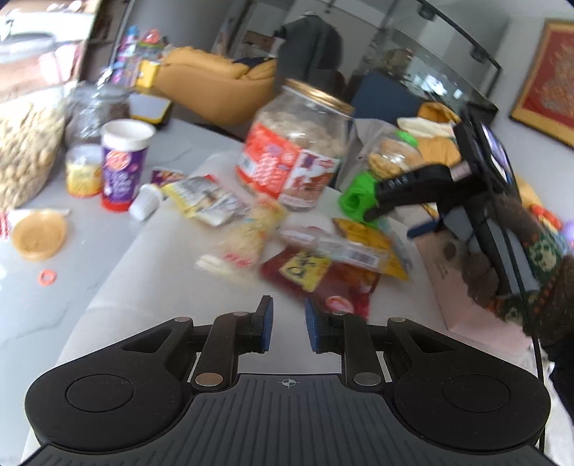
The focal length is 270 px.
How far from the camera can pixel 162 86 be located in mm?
1268

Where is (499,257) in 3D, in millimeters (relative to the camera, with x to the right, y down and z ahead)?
(212, 21, 207)

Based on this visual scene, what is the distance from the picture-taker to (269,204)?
0.876 feet

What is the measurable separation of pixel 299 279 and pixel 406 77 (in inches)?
70.06

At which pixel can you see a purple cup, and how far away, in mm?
(122,165), 314 mm

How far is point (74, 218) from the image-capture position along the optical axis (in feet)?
0.998

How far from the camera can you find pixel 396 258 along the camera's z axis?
0.290 metres

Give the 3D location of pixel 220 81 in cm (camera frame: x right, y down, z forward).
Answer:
(-35.5, -82.1, 122.3)

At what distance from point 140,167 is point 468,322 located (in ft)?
1.598

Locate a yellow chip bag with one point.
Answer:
(370, 238)

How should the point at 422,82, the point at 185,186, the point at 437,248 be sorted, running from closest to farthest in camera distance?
the point at 185,186
the point at 437,248
the point at 422,82

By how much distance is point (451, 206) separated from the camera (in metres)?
0.284

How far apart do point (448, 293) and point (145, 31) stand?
350.1 cm

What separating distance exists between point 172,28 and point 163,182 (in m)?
3.536

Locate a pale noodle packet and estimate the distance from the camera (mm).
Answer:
(251, 233), 217 mm

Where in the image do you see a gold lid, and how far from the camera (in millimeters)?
(319, 96), 266 millimeters

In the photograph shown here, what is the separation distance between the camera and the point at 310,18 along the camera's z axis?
1.013 meters

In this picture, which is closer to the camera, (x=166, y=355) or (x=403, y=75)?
(x=166, y=355)

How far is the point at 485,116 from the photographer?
141.7 centimetres

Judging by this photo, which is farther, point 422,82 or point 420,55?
point 422,82

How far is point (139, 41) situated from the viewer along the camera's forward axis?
2052 mm

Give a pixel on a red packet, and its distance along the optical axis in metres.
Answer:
(316, 279), 0.219 metres
